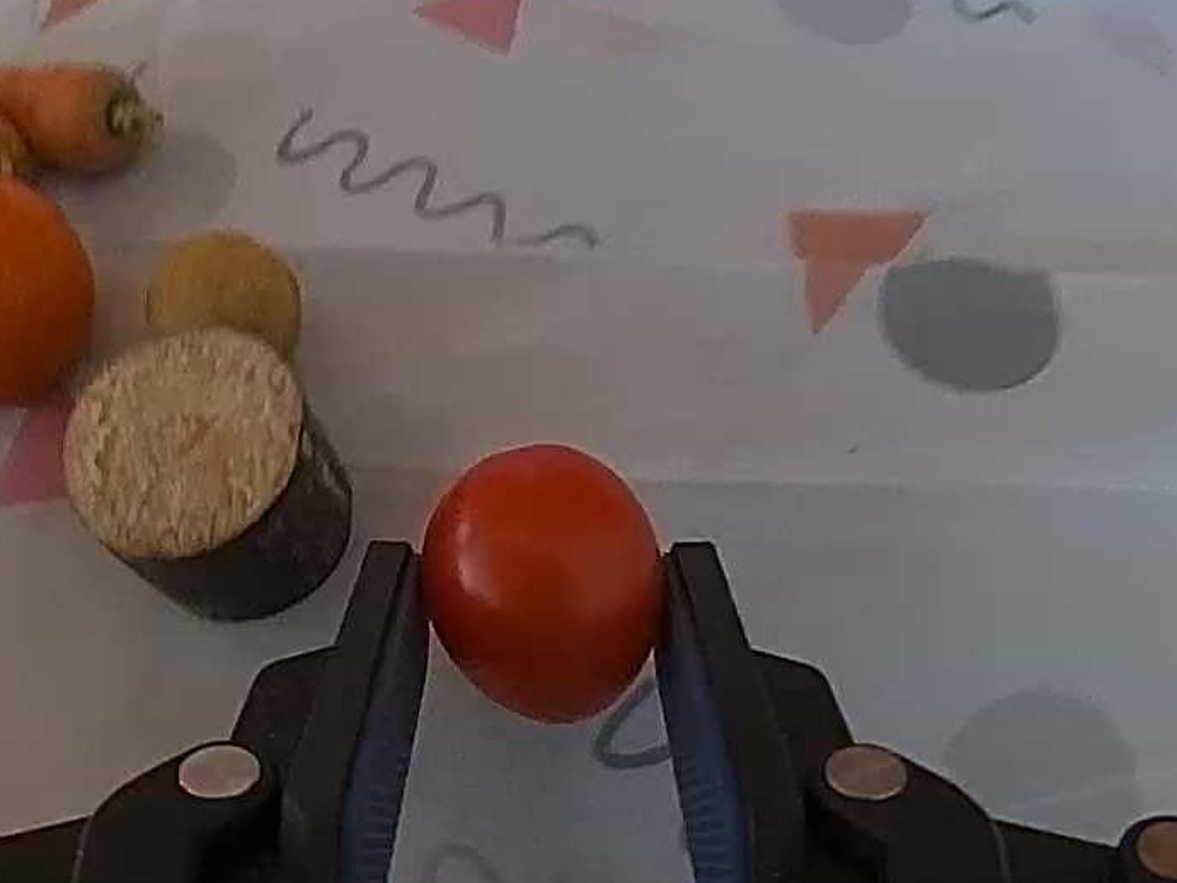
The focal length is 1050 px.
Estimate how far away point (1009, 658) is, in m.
0.128
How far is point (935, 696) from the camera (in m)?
0.126
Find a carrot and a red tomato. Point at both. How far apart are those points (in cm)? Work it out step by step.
Carrot: pixel (82, 115), depth: about 18.4 cm
Red tomato: pixel (537, 561), depth: about 10.6 cm
Difference in the image plane: about 10.6 cm
Depth difference = 18.4 - 10.6 = 7.8 cm
Straight-line distance = sqrt(difference in the image plane^2 + depth difference^2) = sqrt(10.6^2 + 7.8^2) = 13.2 cm
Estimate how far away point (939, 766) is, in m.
0.121
